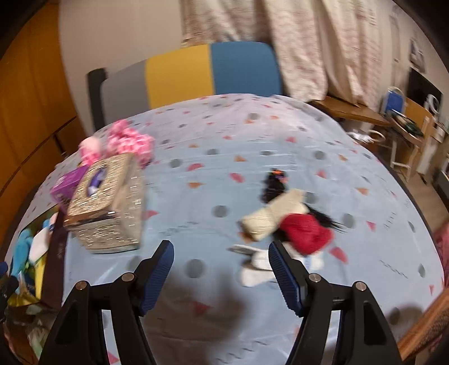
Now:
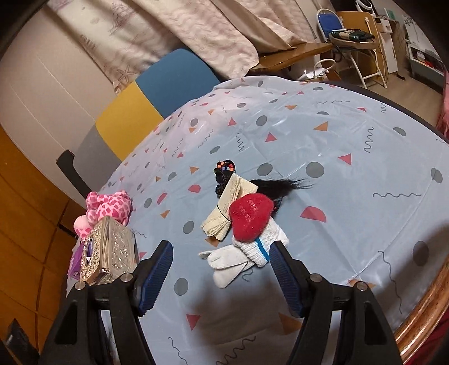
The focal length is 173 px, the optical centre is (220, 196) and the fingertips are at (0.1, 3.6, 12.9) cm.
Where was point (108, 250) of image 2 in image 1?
[123, 193]
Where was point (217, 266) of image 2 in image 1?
[258, 265]
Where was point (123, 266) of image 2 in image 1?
[131, 218]
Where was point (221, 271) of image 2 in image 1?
[255, 271]
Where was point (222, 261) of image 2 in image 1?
[266, 263]
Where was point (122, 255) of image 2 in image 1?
[133, 206]
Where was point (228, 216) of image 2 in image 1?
[280, 223]
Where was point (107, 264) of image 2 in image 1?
[118, 209]
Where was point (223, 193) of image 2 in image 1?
[278, 199]
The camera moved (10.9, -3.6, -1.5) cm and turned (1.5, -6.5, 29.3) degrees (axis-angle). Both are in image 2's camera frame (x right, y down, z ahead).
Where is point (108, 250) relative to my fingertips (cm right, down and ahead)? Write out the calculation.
Match in image 1: (123, 193)
Lens distortion: too large to triangulate
Depth by eye ≈ 26.3 cm
Right of the camera ≈ -21.1 cm
Down from the camera ≈ 10.2 cm
From the fingertips = (right, down, depth) - fingertips = (-21.1, 10.2, 26.3) - (0.1, 3.6, 12.9) = (-21.2, 6.6, 13.4) cm
Between the fingers? no
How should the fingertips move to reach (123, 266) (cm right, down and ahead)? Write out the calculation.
Match in image 1: (131, 218)
Lens distortion: too large to triangulate
Depth by eye ≈ 27.1 cm
Right of the camera ≈ -18.4 cm
Down from the camera ≈ 13.4 cm
From the fingertips = (right, down, depth) - fingertips = (-18.4, 13.4, 27.1) - (0.1, 3.6, 12.9) = (-18.5, 9.8, 14.2) cm
Between the fingers? no
